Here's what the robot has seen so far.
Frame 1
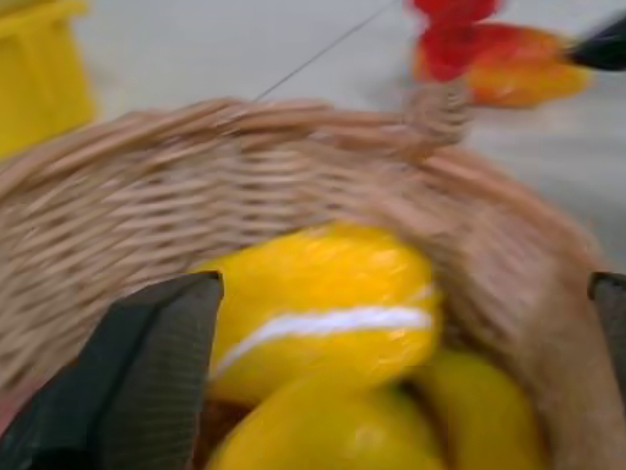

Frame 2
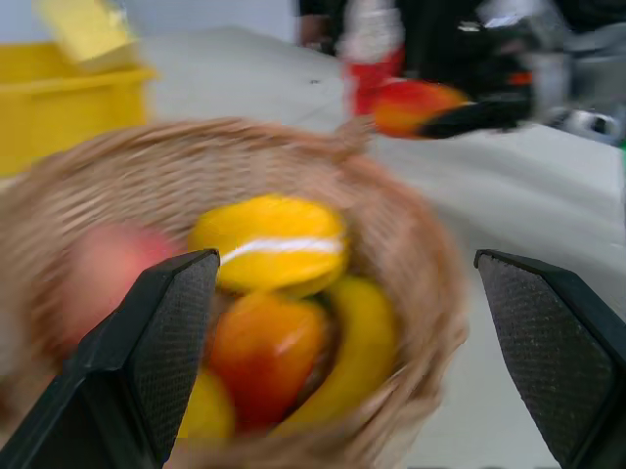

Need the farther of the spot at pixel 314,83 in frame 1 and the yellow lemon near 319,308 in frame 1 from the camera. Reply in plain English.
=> The spot at pixel 314,83 in frame 1.
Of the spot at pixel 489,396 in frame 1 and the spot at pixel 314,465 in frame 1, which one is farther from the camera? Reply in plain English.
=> The spot at pixel 489,396 in frame 1 is farther.
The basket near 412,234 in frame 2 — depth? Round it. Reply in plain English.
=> It's roughly 21 cm from the lens.
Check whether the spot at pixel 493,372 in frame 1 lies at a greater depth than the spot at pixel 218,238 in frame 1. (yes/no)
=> No.
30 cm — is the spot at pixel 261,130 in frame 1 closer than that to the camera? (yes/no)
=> Yes.
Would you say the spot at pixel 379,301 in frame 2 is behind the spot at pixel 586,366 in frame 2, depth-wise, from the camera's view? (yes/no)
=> Yes.
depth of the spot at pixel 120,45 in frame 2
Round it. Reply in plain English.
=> Estimated at 33 cm.
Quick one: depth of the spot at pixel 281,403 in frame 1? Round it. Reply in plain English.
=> Somewhere near 16 cm.
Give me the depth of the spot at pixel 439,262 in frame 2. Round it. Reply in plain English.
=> Roughly 18 cm.
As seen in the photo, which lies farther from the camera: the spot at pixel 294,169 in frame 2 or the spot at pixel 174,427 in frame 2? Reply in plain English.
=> Looks like the spot at pixel 294,169 in frame 2.
